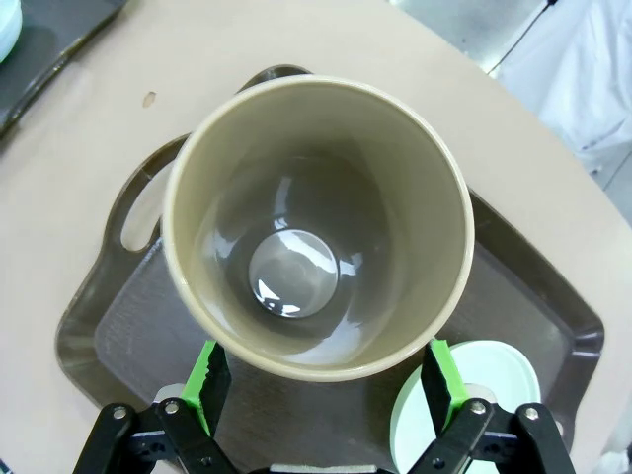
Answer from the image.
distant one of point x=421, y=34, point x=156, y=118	Point x=421, y=34.
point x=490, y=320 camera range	26.5 cm.
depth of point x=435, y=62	30.8 cm.
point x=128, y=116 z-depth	25.9 cm.
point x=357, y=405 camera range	24.1 cm.
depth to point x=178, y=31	27.9 cm.
